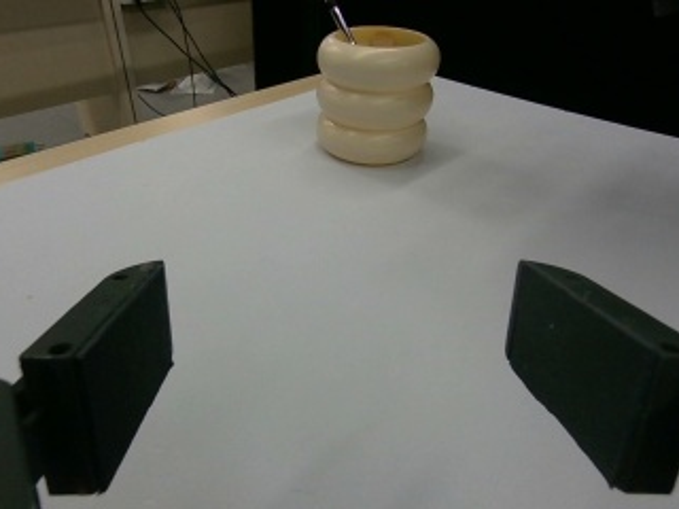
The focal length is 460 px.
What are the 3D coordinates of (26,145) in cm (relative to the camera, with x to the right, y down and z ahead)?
(-133.8, -46.8, 185.8)

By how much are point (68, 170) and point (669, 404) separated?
43.6cm

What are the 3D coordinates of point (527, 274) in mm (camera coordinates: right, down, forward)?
(40, 4, 102)

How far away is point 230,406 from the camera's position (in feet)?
0.702

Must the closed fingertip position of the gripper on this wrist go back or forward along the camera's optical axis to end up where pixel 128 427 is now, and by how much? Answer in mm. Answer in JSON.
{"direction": "back", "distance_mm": 37}

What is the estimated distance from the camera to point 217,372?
229 millimetres

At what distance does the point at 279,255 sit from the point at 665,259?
26.4cm

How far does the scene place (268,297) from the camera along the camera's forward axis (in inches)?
10.81

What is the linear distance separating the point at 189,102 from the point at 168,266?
1847 millimetres

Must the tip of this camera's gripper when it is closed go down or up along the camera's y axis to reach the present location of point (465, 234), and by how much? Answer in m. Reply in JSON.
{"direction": "up", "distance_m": 0.022}

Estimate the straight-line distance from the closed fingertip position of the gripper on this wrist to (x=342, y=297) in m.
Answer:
0.166

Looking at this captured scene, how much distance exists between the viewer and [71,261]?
0.944 feet

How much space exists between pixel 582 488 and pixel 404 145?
0.287 m

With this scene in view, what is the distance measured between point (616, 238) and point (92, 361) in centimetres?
37.2

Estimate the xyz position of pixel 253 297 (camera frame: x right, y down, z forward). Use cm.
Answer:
(-5.2, 2.6, 27.4)

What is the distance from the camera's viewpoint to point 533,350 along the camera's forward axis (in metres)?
0.099

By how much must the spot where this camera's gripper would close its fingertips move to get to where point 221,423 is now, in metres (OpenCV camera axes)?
(-0.054, 0.070, 0.092)

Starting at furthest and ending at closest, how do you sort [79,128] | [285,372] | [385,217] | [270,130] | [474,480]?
[79,128] → [270,130] → [385,217] → [285,372] → [474,480]

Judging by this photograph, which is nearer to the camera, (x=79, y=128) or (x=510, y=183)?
(x=510, y=183)

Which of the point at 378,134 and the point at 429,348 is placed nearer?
the point at 429,348

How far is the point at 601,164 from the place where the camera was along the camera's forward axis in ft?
1.476

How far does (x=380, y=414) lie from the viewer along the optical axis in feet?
0.712

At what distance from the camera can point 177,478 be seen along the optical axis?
184mm

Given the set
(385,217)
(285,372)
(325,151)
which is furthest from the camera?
(325,151)

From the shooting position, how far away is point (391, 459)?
20.0cm

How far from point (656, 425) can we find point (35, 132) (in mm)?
2417

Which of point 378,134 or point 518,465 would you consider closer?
point 518,465
